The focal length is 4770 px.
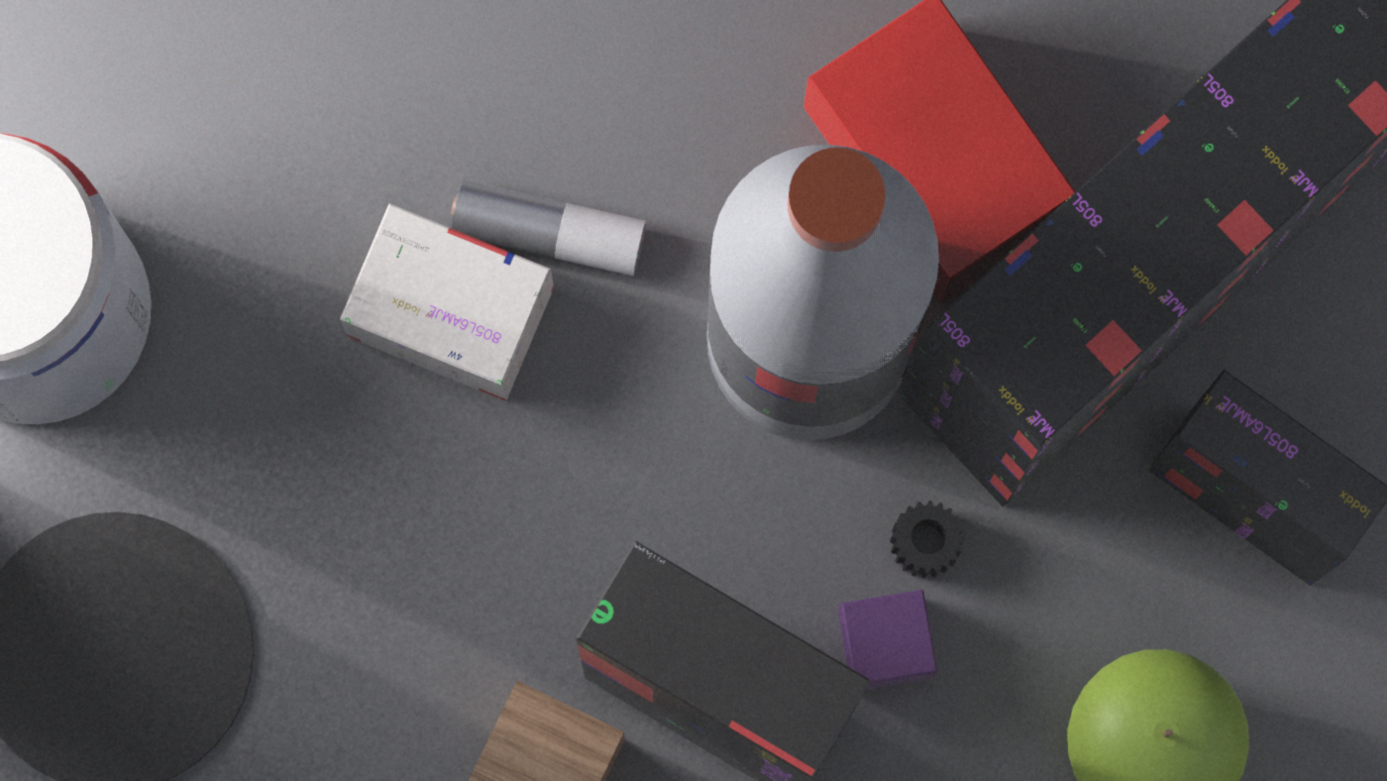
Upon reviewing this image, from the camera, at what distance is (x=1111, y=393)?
1.669 meters

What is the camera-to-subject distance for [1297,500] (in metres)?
1.669

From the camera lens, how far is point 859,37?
5.876 ft

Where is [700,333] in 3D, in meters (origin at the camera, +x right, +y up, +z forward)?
(0.003, 0.021, 1.775)

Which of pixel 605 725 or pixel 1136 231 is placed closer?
pixel 1136 231

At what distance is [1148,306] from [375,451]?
1.063 feet

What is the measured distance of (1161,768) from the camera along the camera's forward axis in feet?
5.562

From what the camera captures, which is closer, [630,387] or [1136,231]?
[1136,231]

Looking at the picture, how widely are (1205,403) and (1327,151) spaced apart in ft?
0.376

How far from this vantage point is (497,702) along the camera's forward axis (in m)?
1.756

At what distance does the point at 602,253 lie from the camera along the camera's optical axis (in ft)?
5.774

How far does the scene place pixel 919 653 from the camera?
172.9 cm

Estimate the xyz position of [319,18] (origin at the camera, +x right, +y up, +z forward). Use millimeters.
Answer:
(-140, 140, 1791)

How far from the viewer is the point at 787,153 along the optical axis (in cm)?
159.3

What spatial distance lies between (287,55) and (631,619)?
1.031 ft

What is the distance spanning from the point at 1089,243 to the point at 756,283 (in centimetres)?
11.9
